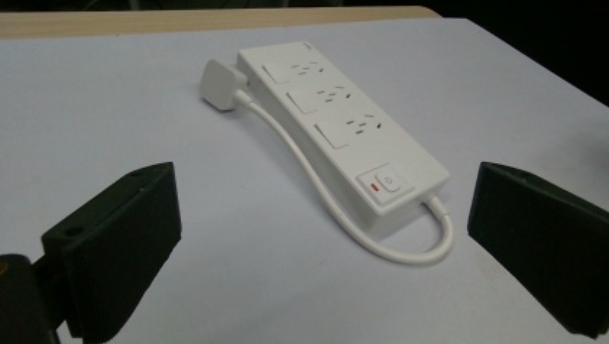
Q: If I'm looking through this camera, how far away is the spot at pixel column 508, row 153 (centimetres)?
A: 33.4 cm
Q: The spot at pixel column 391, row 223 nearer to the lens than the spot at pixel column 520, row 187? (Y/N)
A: N
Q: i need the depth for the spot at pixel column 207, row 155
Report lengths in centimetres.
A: 24.3 cm
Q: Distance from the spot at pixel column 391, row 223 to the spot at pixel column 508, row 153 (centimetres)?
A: 19.0 cm
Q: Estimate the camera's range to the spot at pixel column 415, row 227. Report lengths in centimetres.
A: 24.1 cm
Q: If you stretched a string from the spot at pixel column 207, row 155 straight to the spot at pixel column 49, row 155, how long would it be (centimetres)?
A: 10.4 cm
